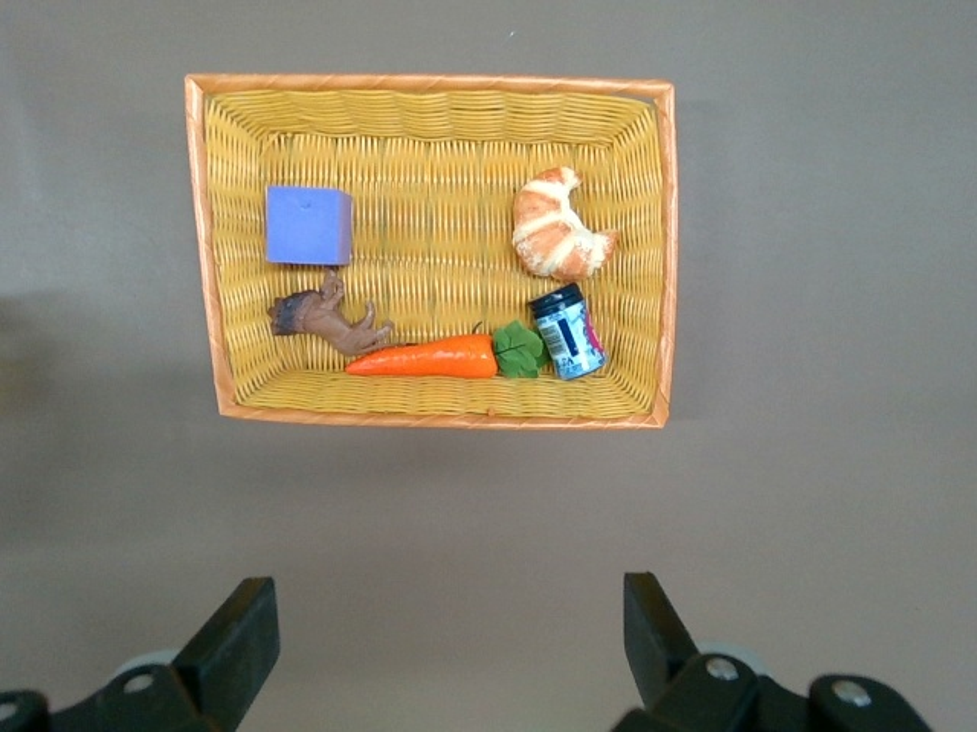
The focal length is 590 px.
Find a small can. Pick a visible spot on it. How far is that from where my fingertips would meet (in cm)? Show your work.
Where the fingertips would meet: at (453, 583), depth: about 16.4 cm
Small can: at (561, 313), depth: about 51.1 cm
Ahead = object depth - fingertip depth = 51.1 - 16.4 = 34.7 cm
Right of the fingertips: about 7.0 cm
Down from the fingertips: about -10.7 cm
Distance = sqrt(ahead^2 + right^2 + down^2) = sqrt(34.7^2 + 7.0^2 + (-10.7)^2) = 37.0 cm
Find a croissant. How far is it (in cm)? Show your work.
Position in the image: (557, 247)
Edges: (526, 184), (588, 275)
Span in the image = sqrt((588 - 526)^2 + (275 - 184)^2) = 110 px
Real span: about 9.5 cm
Depth = focal length * real span / span in the image = 590 * 9.5 / 110 = 51.0 cm
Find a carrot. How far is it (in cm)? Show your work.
Position in the image: (466, 357)
Edges: (365, 356), (493, 356)
Span in the image = 493 - 365 = 128 px
Real span: about 12.0 cm
Depth = focal length * real span / span in the image = 590 * 12.0 / 128 = 55.3 cm
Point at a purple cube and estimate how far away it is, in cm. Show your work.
Position in the image: (310, 220)
Edges: (267, 224), (349, 227)
Span in the image = sqrt((349 - 267)^2 + (227 - 224)^2) = 82 px
Real span: about 6.6 cm
Depth = focal length * real span / span in the image = 590 * 6.6 / 82 = 47.5 cm
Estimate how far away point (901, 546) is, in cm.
58.9
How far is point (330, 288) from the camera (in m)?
0.537
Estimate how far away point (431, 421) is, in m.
0.511
